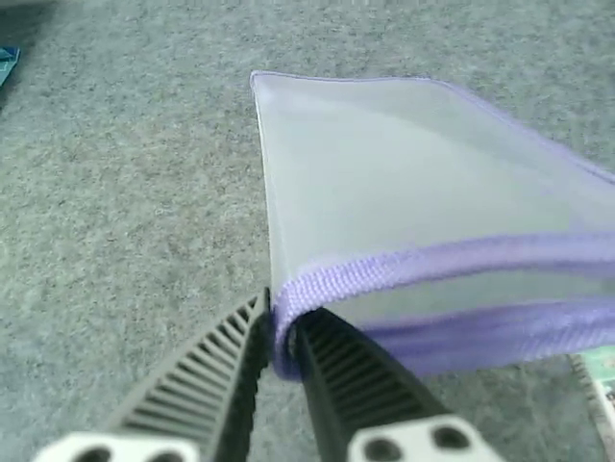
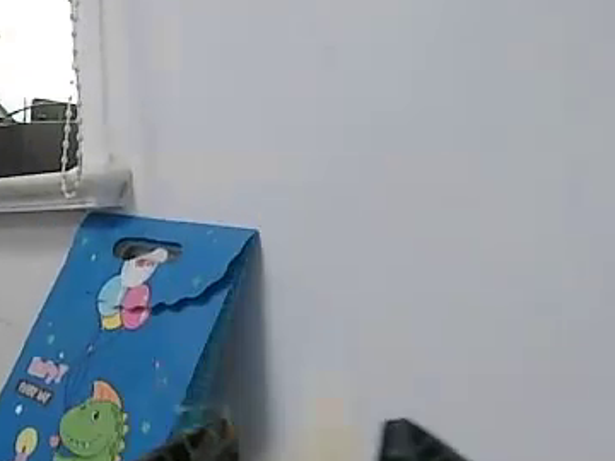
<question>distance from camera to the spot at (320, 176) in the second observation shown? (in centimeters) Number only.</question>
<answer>53.2</answer>
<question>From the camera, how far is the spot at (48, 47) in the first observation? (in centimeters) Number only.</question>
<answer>35.4</answer>
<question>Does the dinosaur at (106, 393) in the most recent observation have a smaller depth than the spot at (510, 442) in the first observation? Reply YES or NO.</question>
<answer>NO.</answer>
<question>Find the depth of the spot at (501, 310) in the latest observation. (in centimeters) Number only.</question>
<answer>46.1</answer>
